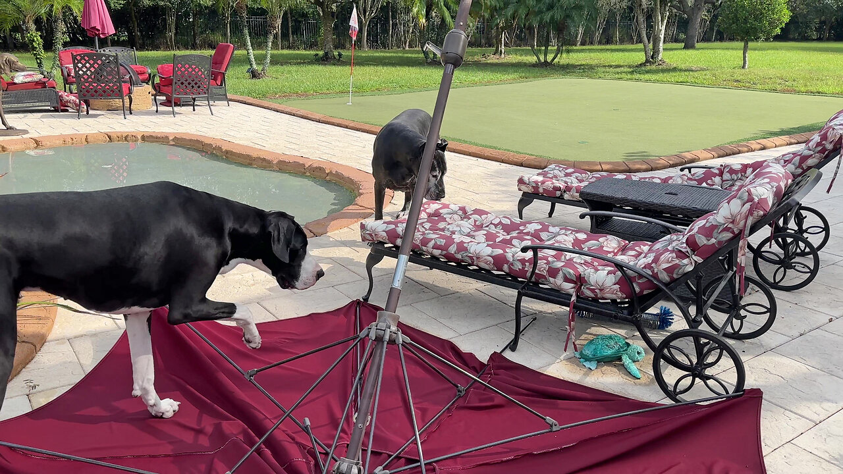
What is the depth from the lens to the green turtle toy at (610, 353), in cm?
376.6
